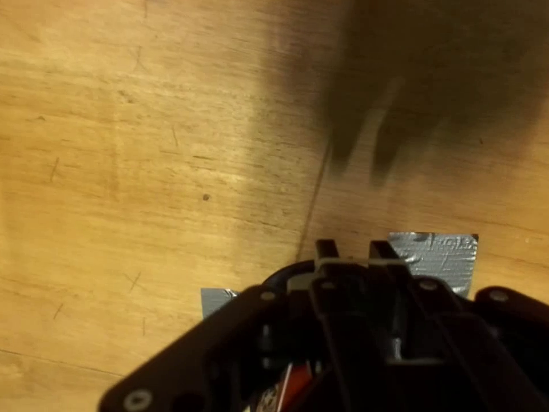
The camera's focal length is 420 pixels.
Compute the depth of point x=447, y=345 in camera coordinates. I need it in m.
Roughly 0.093 m.
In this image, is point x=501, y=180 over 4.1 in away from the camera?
Yes.
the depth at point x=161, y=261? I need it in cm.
Roughly 27.0 cm.
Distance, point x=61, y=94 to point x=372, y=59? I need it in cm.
Roughly 16.5 cm.
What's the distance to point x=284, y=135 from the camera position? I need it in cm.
Roughly 22.3 cm.
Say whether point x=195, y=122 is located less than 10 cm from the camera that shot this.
No.
